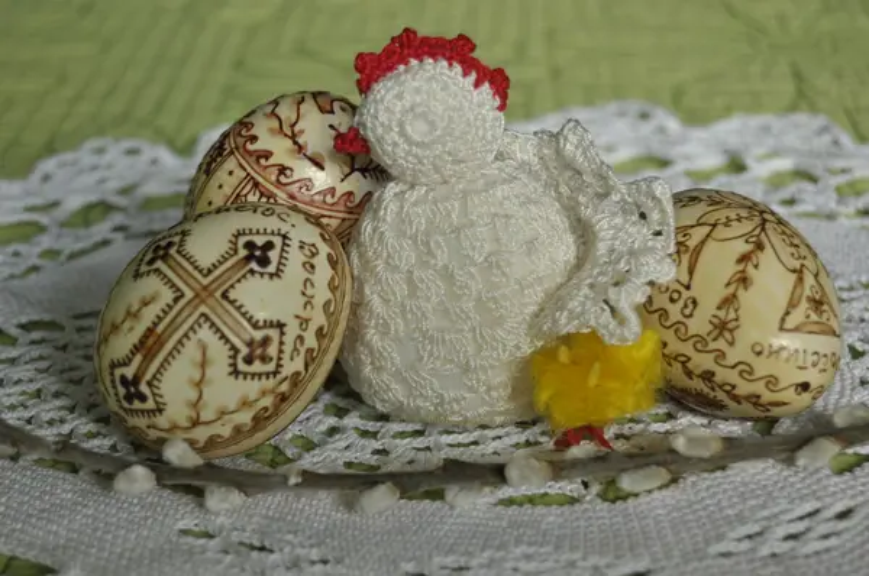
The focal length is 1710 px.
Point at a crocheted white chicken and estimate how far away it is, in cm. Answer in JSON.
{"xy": [483, 240], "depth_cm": 33.1}
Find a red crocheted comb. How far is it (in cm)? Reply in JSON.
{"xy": [419, 54], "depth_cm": 33.1}
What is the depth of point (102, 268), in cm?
42.9
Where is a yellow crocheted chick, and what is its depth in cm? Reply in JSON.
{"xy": [595, 379], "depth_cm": 32.7}
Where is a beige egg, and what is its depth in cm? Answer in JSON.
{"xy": [225, 329], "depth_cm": 31.6}
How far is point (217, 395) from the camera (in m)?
0.318
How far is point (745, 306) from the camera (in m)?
0.332
